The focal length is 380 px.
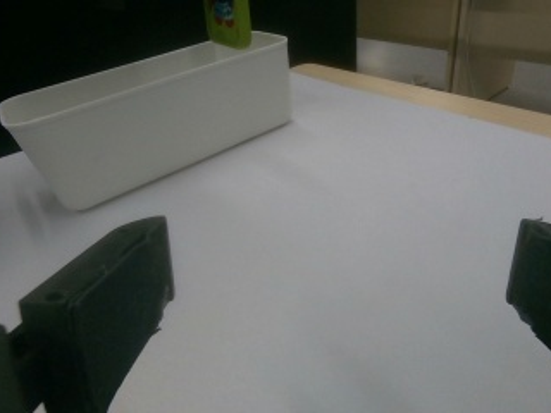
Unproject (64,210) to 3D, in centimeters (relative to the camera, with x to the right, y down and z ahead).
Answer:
(-19.8, 0.4, 36.7)

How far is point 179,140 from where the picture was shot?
1.234 ft

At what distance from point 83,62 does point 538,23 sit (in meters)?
1.537

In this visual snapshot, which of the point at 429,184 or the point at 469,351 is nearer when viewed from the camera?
the point at 469,351

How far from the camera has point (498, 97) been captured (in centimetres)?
199.0

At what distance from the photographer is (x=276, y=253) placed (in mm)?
276

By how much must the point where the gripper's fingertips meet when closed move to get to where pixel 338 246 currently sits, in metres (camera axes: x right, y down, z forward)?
(0.029, 0.023, 0.159)

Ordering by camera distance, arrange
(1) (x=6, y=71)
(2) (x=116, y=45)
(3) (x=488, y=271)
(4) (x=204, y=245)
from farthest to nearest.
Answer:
1. (2) (x=116, y=45)
2. (1) (x=6, y=71)
3. (4) (x=204, y=245)
4. (3) (x=488, y=271)

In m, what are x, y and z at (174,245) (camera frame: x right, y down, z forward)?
(-0.078, 0.030, 0.301)

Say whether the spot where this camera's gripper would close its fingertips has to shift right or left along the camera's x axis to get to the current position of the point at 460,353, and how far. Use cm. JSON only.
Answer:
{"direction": "right", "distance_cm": 8.1}

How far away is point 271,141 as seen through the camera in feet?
1.369

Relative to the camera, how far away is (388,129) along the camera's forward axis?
40.0 cm

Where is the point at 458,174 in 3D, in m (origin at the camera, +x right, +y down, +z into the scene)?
(0.161, -0.028, 0.316)

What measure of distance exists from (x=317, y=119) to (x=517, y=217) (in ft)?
0.820

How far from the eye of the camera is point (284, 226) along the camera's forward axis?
300 mm

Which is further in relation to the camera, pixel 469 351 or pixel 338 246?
pixel 338 246

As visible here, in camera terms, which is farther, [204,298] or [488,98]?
[488,98]

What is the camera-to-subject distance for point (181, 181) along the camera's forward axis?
379mm

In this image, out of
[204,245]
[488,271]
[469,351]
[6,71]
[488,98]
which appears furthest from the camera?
[488,98]

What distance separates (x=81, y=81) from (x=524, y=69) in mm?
2576

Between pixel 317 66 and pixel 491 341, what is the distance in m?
0.575

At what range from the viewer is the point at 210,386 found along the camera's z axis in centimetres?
20.2

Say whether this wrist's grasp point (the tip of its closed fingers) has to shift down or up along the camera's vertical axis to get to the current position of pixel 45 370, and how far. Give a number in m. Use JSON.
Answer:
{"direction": "down", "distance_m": 0.019}

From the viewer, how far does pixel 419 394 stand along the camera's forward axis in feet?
0.585

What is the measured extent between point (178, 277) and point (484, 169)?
0.270 m

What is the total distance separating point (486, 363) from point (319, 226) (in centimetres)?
14.7

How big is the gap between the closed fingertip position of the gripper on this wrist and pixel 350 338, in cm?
12.3
